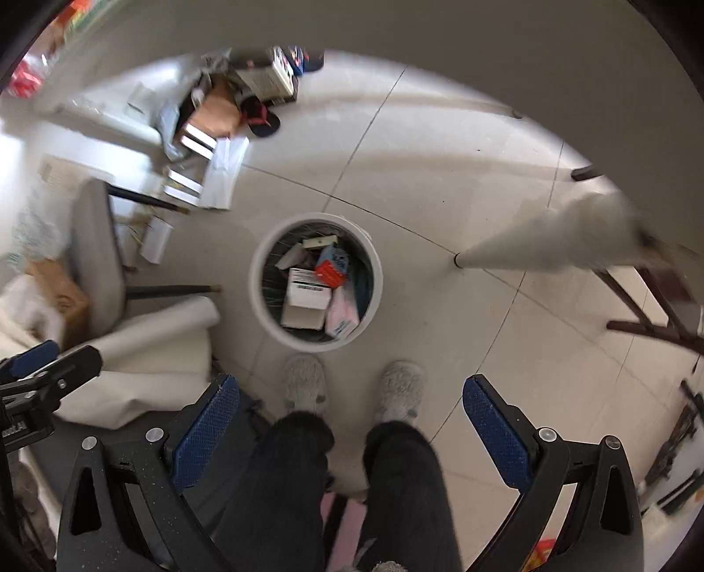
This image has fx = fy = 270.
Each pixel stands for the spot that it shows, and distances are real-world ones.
* **Distance (the spot at (x=323, y=306), the spot at (x=410, y=190)):** 0.434 m
* **estimated depth of the spot at (x=213, y=93):** 0.616 m
* **range to the spot at (x=323, y=306):** 0.489 m
* **depth of the spot at (x=141, y=309):** 0.850 m
